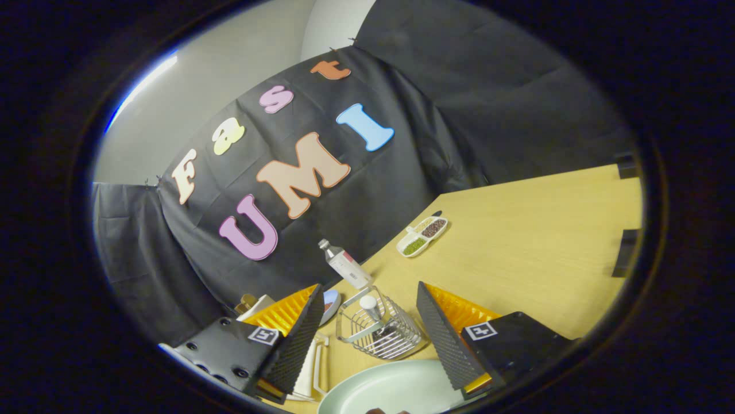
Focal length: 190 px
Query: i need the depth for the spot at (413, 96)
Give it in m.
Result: Roughly 0.721 m from the viewpoint.
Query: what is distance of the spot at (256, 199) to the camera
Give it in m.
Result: Maybe 0.747 m.
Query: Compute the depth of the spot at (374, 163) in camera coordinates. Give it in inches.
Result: Roughly 30.2 in from the viewpoint.
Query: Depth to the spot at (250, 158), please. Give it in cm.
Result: Its depth is about 74.0 cm.
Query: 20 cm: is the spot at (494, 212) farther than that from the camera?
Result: Yes.
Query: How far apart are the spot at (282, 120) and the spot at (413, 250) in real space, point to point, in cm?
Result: It comes to 88.9 cm.
